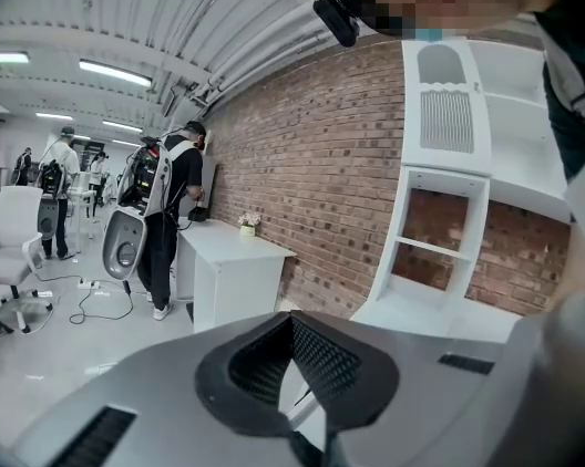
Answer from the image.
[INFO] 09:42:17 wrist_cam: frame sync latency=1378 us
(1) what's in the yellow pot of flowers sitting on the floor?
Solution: The small pot of flowers is on the white table, not on the floor.
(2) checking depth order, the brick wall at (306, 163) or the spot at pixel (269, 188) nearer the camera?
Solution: Should be the brick wall at (306, 163).
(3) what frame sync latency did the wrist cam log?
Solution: The logged frame sync latency is 1378 us.
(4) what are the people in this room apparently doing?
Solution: Probably collecting data with wearable rigs
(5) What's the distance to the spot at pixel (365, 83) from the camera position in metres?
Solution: Looks like 0.808 metres.
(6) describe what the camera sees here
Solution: A wide-angle view past a dark gripper shows a bright white room with a brick wall, white furniture, and several people, some wearing bulky backpack-like gear.
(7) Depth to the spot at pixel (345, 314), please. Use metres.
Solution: 0.930 metres from the camera.
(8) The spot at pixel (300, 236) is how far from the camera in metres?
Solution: The camera is 1.147 metres from the spot at pixel (300, 236).
